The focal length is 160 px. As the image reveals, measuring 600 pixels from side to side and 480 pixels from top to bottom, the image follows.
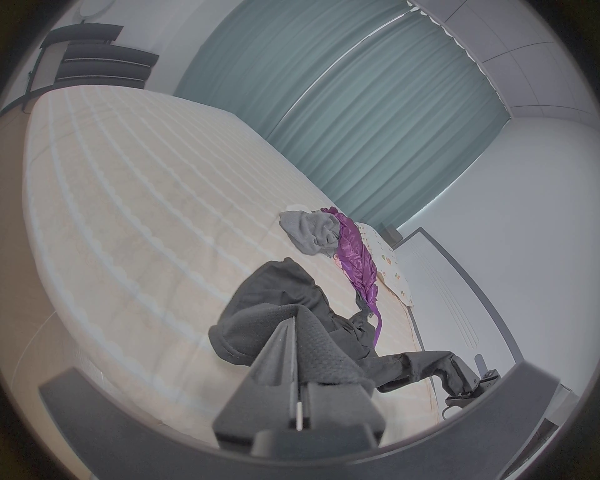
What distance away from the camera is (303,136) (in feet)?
4.709

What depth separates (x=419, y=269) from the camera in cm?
102.1

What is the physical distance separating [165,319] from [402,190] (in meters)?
1.918

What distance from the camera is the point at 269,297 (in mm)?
279

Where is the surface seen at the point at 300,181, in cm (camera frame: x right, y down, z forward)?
(0.5, -39.1, 104.9)

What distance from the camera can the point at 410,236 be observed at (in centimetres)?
134.3

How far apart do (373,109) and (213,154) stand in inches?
60.05

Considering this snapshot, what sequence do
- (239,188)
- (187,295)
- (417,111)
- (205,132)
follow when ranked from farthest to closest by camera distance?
(417,111) → (205,132) → (239,188) → (187,295)

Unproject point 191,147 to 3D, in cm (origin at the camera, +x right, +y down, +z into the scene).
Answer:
(-34.7, -29.8, 41.4)

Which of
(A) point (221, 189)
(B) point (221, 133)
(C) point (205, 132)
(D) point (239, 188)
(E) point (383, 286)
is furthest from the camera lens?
(E) point (383, 286)

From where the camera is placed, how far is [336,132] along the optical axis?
1355mm

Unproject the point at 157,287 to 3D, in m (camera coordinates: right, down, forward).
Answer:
(-0.192, 0.064, 0.170)

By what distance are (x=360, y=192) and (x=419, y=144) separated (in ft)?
2.619

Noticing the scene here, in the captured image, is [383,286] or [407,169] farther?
[407,169]

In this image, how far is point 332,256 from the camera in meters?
0.611

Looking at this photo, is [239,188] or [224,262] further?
[239,188]

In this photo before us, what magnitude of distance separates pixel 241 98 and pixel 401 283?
2236 millimetres

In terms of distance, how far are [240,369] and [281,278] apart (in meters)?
0.190

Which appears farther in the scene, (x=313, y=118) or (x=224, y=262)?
(x=313, y=118)

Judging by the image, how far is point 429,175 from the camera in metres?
1.332

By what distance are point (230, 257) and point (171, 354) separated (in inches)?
7.50

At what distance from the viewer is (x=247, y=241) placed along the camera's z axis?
35.5 centimetres

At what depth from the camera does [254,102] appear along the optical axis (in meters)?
1.341
